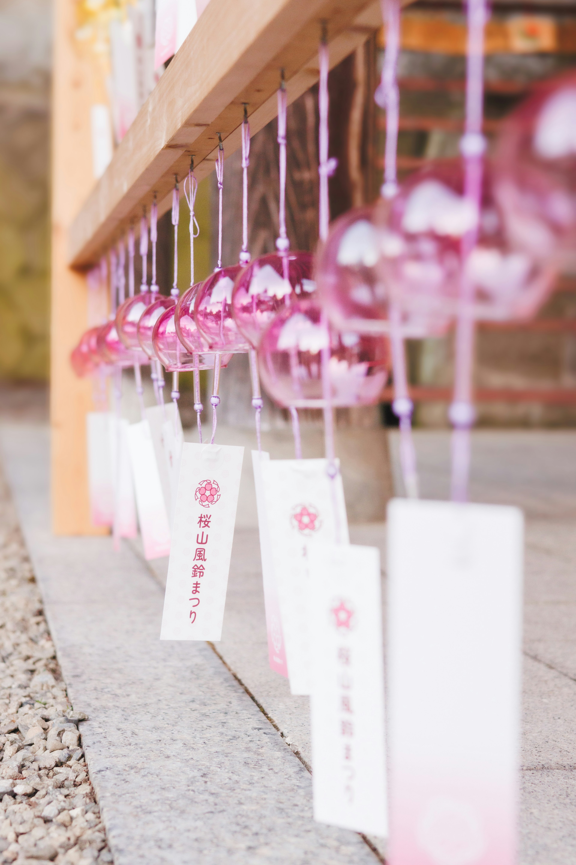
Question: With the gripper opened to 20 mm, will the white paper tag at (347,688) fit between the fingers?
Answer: no

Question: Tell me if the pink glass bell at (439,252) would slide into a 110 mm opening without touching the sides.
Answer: yes

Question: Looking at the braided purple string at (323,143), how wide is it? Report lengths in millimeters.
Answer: 5 mm

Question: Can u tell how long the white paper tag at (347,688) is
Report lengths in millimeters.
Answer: 139 mm

